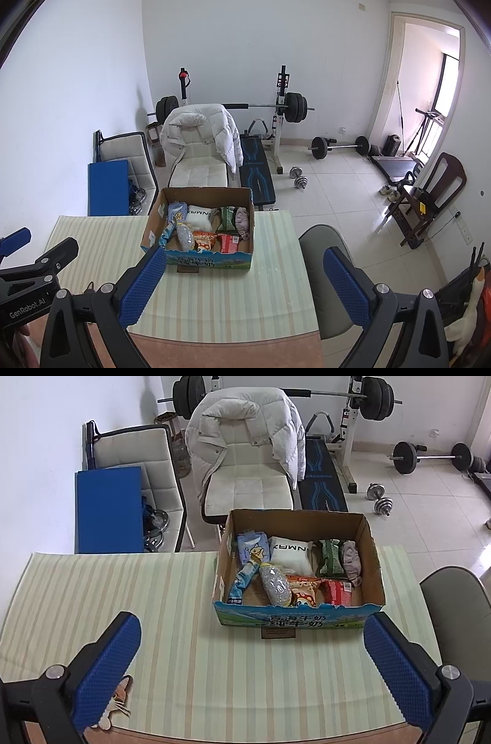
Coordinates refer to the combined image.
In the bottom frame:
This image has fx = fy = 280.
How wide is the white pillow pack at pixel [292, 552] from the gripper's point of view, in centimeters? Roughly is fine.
About 9 cm across.
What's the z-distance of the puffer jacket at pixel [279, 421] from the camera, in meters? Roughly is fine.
Approximately 1.28 m.
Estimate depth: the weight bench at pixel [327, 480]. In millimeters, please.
Maybe 1758 mm.
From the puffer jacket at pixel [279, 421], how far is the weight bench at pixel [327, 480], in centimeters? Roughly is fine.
It's about 64 cm.
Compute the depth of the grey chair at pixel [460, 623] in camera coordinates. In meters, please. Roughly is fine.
Around 0.47 m.
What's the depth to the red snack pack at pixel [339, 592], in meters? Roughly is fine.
0.57 m or so.
